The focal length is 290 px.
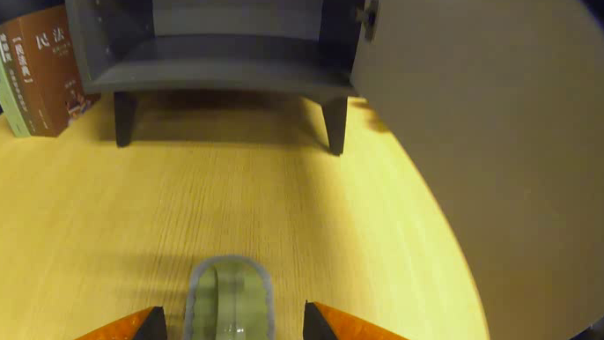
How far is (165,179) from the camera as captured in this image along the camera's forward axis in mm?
334

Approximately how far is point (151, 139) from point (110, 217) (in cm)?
16.8

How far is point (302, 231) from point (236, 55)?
0.300m

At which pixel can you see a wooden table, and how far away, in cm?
(62,231), 23.6 cm

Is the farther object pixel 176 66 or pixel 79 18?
pixel 176 66

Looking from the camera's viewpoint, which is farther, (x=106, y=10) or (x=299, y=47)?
(x=299, y=47)

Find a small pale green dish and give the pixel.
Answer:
(228,316)

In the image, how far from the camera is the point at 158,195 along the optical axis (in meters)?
0.312

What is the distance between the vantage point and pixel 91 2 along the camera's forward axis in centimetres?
22.7

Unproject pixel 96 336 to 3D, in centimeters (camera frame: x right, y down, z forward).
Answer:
(-8.4, 8.3, 8.0)

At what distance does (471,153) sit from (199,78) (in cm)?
28.7

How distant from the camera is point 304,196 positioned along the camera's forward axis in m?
0.353

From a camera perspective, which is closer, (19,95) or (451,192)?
(451,192)

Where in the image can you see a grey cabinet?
(214, 73)

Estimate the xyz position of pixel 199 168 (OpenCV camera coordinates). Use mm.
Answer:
(-133, -3, 361)

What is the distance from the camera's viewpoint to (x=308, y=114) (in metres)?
0.508

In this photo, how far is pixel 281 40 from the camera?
19.57 inches

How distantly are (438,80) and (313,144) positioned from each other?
10.55 inches

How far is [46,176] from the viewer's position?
11.51 inches

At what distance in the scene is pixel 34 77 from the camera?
283mm
